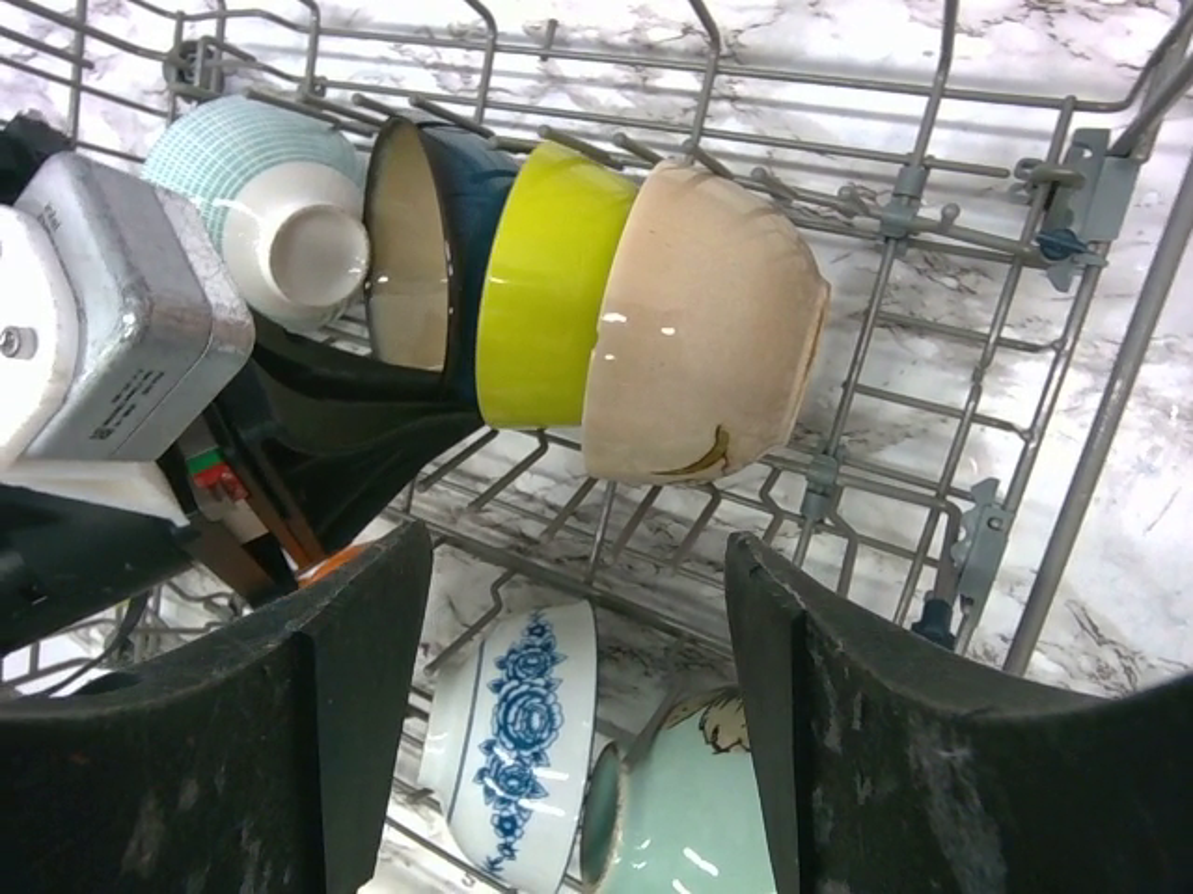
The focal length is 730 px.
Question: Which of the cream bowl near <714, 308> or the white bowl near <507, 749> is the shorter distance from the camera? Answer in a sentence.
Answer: Checking the cream bowl near <714, 308> against the white bowl near <507, 749>, the one with less depth is the cream bowl.

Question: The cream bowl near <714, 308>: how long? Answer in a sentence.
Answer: Judging from the image, the cream bowl near <714, 308> is about 98 mm long.

